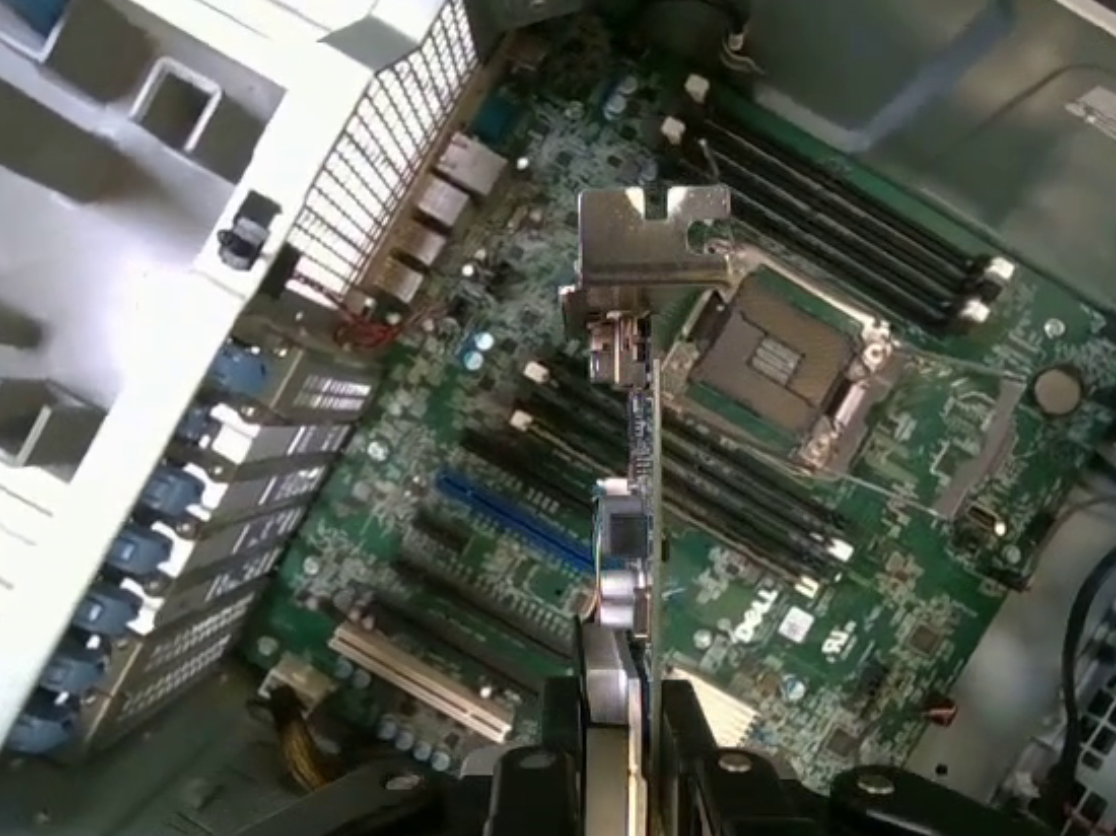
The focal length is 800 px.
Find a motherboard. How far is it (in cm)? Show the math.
Pixel: (889, 406)
Endpoints: (395, 329), (977, 642)
Span in the image = sqrt((977 - 395)^2 + (642 - 329)^2) = 661 px
True span: about 28.9 cm
Distance from the camera = focal length * true span / span in the image = 800 * 28.9 / 661 = 35.0 cm
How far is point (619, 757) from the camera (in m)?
0.130
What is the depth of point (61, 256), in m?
0.361
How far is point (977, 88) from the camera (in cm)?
25.7
